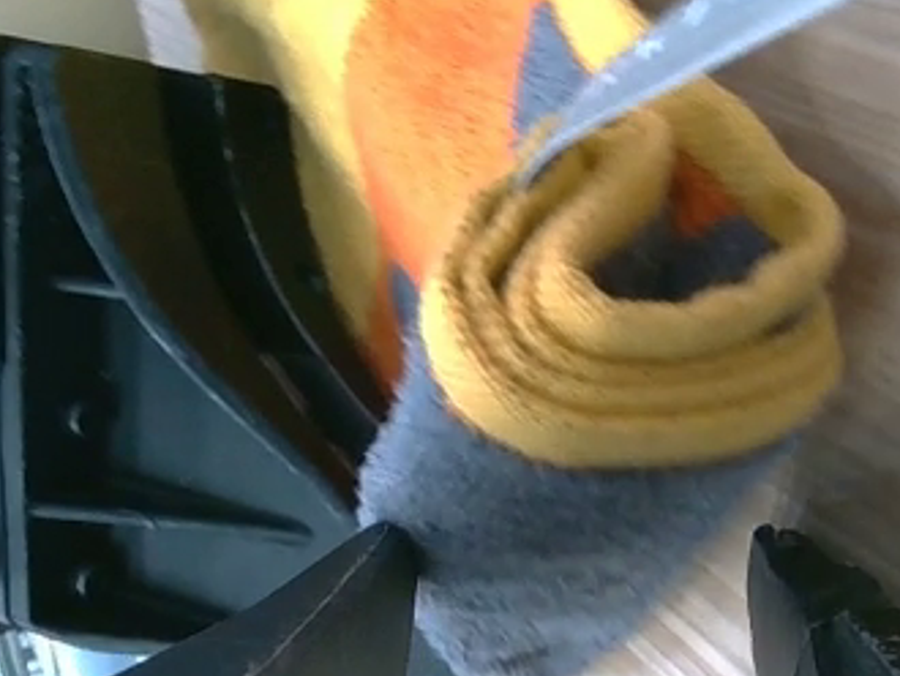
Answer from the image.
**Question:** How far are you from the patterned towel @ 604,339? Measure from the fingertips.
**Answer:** ~1.8 inches

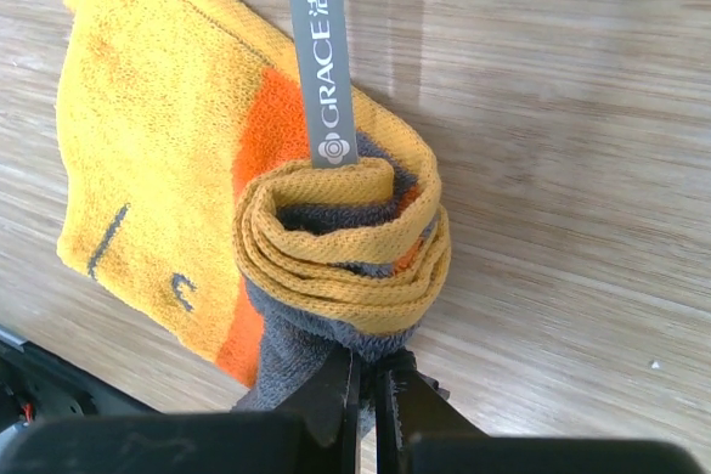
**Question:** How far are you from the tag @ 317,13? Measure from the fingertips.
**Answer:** ~3.6 inches

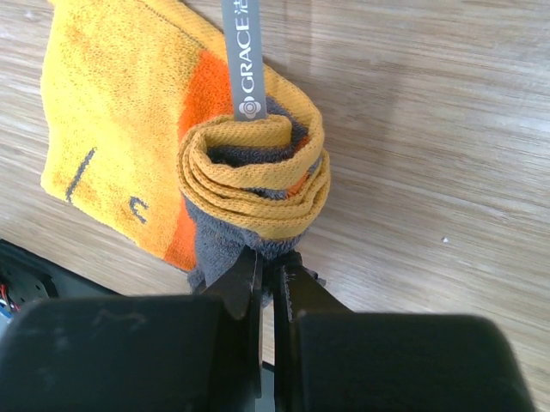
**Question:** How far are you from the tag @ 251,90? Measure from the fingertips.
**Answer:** ~2.7 inches

